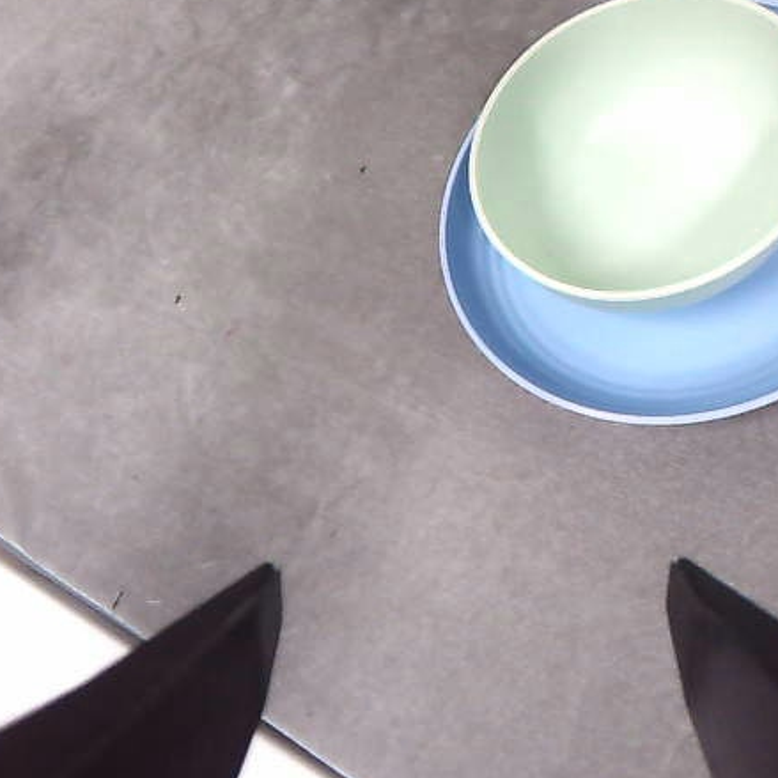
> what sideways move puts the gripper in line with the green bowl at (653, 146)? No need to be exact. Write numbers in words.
eight centimetres right
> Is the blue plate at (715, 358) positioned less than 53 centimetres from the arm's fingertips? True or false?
true
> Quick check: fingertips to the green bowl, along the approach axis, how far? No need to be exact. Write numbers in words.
twenty-eight centimetres
